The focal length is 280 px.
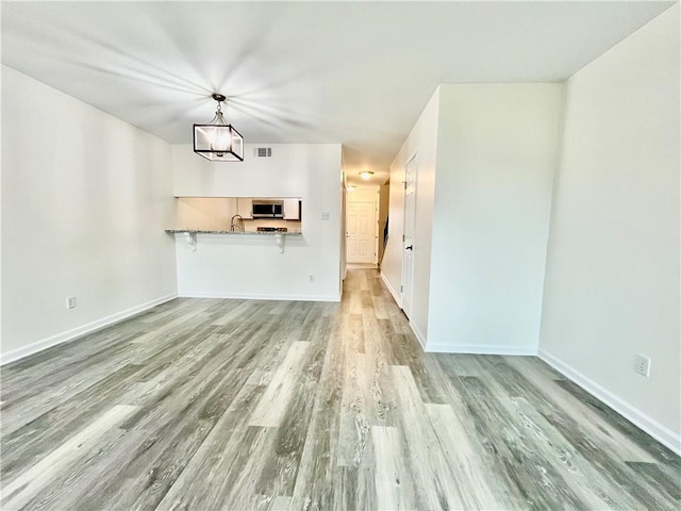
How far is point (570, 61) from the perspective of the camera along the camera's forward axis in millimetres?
2051

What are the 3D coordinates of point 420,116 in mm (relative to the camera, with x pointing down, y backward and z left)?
(-1529, -3068, -884)

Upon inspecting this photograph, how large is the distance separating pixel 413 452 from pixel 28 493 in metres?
1.70

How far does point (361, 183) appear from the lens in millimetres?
7906

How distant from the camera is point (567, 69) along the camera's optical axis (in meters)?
2.16

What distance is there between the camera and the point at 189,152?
4.34 meters

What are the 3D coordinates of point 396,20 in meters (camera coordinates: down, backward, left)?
(-1.41, -1.68, -0.34)

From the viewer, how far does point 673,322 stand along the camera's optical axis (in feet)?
4.99

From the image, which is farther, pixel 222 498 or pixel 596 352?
pixel 596 352

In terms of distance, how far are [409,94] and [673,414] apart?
9.33 ft

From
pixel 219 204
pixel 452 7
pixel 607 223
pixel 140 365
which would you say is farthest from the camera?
pixel 219 204

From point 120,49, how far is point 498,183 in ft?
10.2

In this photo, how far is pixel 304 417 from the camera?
1.67 meters

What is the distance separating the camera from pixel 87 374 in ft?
7.01

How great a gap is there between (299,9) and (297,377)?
2409 millimetres

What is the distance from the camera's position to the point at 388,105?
287 cm

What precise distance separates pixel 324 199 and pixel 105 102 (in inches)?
106

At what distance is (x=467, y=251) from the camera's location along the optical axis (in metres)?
2.54

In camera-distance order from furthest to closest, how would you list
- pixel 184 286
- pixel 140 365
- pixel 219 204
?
pixel 219 204 > pixel 184 286 > pixel 140 365

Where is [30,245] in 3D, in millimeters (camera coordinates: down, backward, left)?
(-89, -2467, 2745)

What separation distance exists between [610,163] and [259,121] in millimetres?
3307

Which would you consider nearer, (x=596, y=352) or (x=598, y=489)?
(x=598, y=489)

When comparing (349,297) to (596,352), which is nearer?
(596,352)
